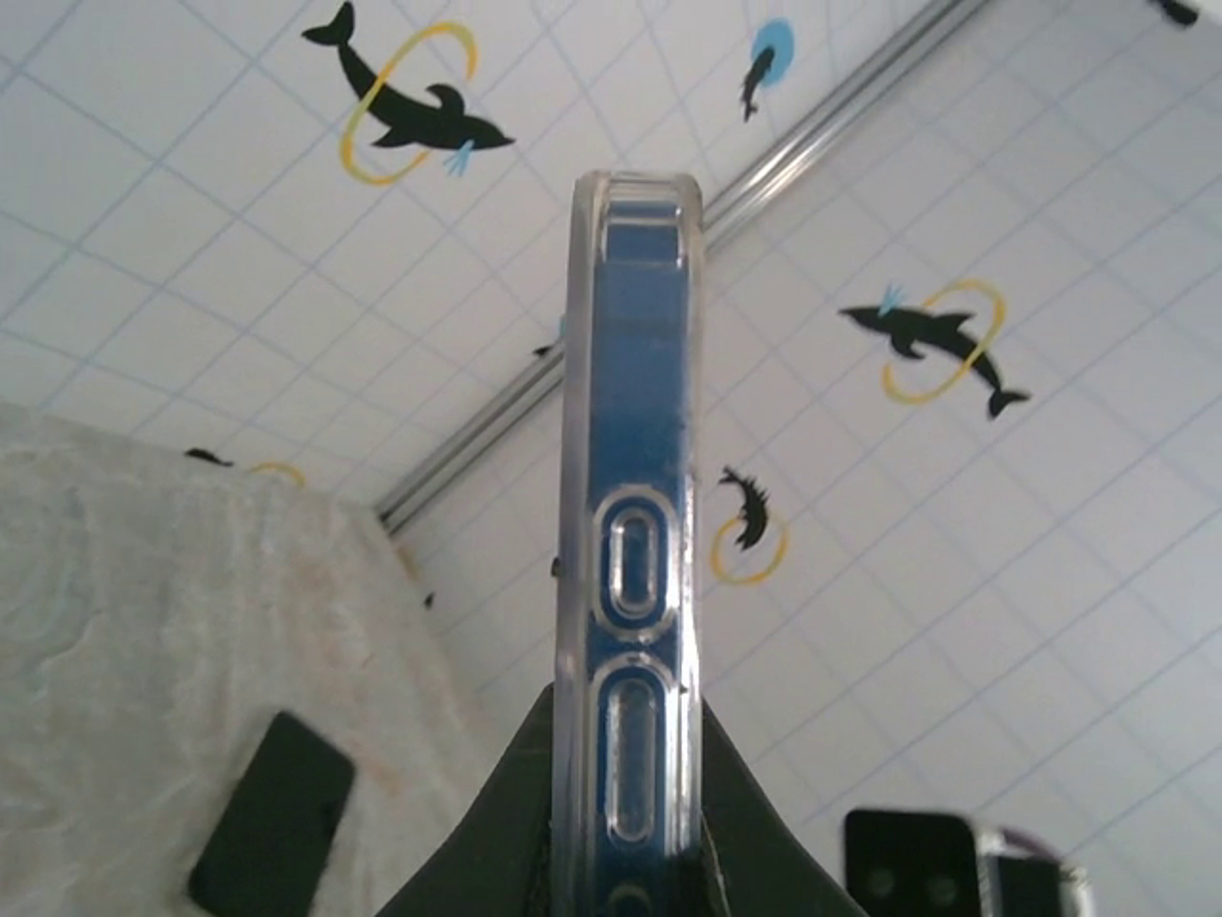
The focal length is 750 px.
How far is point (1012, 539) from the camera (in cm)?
65.1
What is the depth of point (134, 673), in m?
0.43
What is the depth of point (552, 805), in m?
0.07
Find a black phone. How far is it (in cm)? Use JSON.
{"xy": [264, 854], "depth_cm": 40.3}
